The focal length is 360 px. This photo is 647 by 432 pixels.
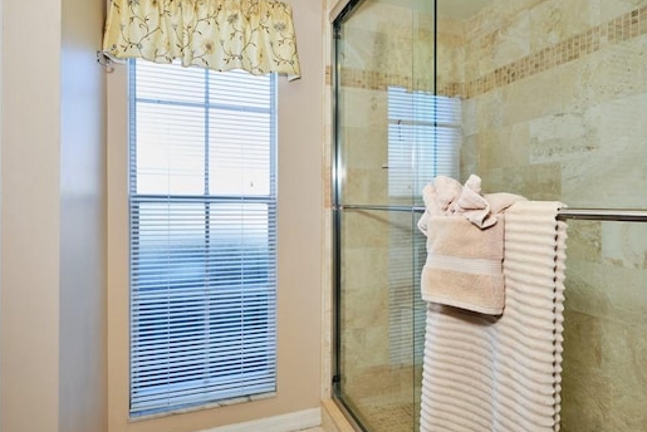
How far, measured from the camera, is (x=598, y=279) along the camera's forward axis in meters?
1.43

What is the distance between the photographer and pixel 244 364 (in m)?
1.83

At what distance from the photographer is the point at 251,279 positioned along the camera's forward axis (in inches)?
72.2

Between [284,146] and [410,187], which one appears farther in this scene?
[284,146]

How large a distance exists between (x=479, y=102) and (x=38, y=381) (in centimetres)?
215

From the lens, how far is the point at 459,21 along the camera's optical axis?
1828 mm

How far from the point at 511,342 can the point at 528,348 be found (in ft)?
0.16

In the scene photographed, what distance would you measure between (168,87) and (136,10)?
328mm

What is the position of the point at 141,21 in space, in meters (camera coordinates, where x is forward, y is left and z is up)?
(1.52, 0.79, 0.84)

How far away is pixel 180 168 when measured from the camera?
168cm

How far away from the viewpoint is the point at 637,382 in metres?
1.31

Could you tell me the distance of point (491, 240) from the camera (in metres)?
0.88

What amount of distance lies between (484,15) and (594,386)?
175cm

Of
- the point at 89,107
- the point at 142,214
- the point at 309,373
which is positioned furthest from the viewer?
the point at 309,373

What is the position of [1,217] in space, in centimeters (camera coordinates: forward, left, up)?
(105, 94, 0)

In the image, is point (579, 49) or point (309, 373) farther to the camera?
point (309, 373)

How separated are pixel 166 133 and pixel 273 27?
28.8 inches

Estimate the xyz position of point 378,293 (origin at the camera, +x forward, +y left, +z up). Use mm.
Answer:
(1709, -259, -359)

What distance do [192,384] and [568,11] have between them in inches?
93.3

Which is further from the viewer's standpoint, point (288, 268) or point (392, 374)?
point (288, 268)

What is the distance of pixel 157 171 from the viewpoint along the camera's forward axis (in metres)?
1.66

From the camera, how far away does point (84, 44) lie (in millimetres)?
1295

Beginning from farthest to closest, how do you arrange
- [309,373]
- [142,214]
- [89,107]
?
[309,373] → [142,214] → [89,107]
